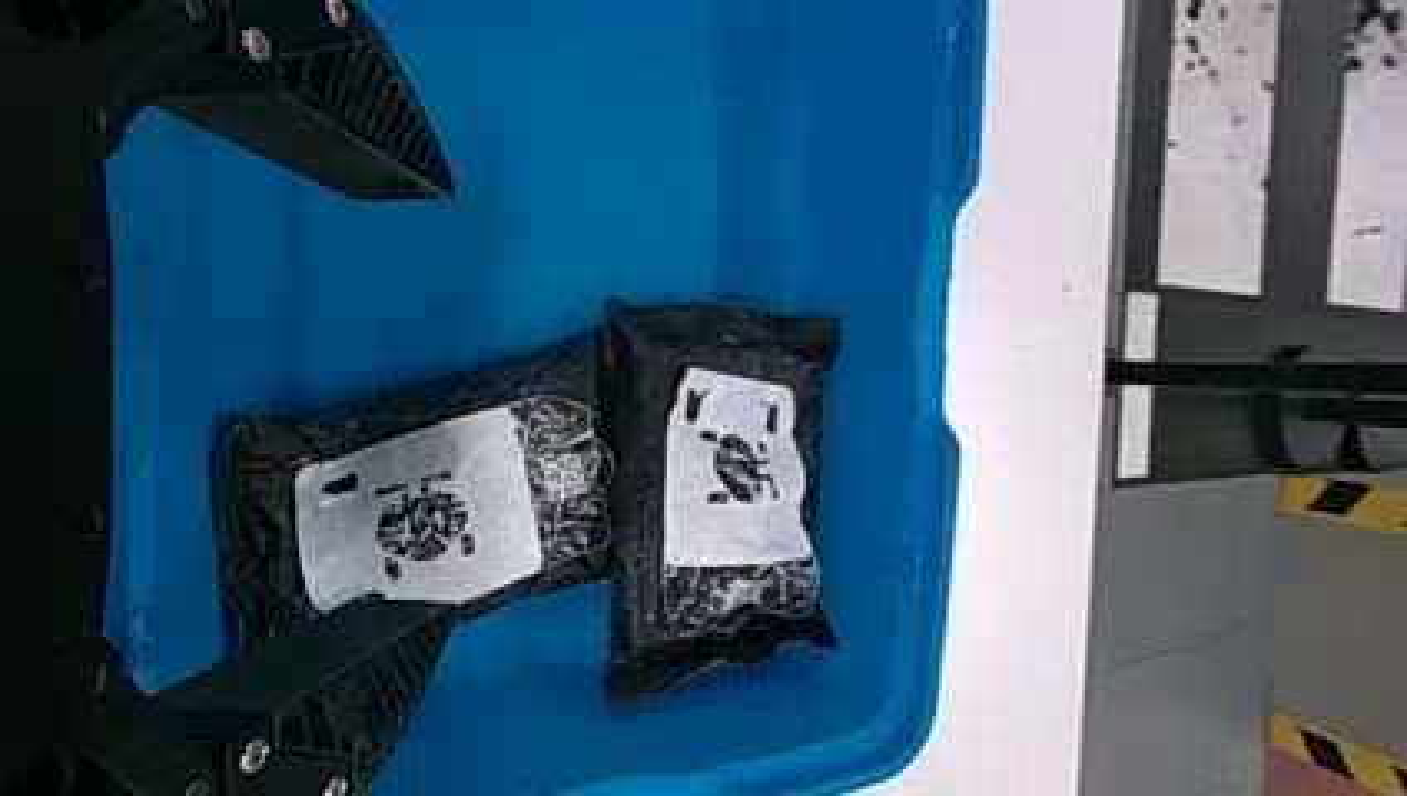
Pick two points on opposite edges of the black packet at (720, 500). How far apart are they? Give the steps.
Real size ≈ 12.3 cm
Opposite edges: (720, 306), (720, 661)
Size in the image = 661 − 306 = 355 px
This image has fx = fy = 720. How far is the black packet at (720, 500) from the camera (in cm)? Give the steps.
Depth = focal length × real size / size in the image = 720 × 12.3 / 355 = 24.9 cm
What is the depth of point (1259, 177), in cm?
174.8
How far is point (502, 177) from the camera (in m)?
0.24
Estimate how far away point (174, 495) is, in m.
0.21
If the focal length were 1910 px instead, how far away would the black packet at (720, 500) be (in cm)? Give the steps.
Depth = focal length × real size / size in the image = 1910 × 12.3 / 355 = 66.2 cm
